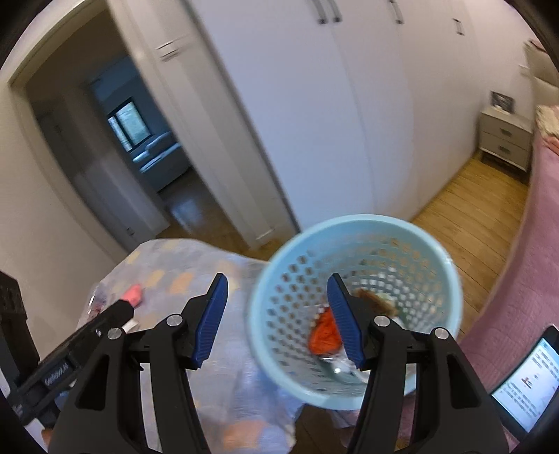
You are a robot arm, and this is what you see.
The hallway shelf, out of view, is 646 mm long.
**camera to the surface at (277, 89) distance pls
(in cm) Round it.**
About 45 cm

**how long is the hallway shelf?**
The hallway shelf is 646 mm long.

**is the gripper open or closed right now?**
Open, fingers apart

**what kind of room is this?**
It looks like a bedroom with tall white wardrobes and a wood-look floor.

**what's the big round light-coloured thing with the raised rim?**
It's a shallow round tub or basin with a few small items in it.

